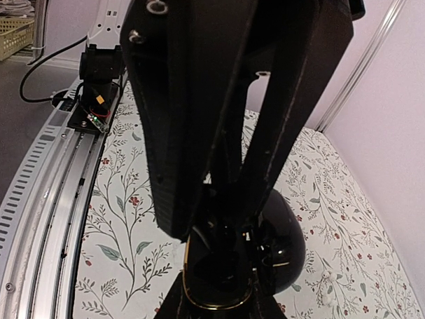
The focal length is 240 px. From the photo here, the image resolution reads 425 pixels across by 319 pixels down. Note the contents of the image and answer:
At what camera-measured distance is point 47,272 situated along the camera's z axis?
0.216 m

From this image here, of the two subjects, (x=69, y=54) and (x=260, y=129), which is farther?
(x=69, y=54)

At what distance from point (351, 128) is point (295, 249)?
32.69 inches

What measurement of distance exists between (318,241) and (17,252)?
0.497 metres

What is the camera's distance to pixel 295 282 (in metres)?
0.333

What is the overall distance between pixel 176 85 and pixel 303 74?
3.2 centimetres

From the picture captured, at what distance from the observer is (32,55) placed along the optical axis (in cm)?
52.4

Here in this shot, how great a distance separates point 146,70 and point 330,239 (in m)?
0.487

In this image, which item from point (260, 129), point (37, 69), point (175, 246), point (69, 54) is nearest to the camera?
point (260, 129)

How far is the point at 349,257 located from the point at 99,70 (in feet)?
2.010

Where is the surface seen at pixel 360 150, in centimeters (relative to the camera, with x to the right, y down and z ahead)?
(49.2, -3.0, 69.2)

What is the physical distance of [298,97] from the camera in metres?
0.058

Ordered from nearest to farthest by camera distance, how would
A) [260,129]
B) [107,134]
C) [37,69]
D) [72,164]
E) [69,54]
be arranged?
[260,129], [72,164], [107,134], [37,69], [69,54]

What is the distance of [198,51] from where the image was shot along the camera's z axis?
0.144 ft

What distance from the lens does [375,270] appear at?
1.331 ft

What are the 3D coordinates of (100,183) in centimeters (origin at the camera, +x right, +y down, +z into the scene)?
(-17.4, 3.8, 34.2)

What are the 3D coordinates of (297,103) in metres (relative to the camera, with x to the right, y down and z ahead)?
(0.022, -0.014, 0.059)

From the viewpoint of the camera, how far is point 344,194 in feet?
1.900

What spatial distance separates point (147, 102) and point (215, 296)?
0.200ft

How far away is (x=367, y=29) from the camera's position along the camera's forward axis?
0.618 meters

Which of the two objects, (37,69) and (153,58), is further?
(37,69)

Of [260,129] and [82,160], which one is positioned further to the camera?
[82,160]

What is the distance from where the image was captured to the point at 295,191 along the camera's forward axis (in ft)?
1.664
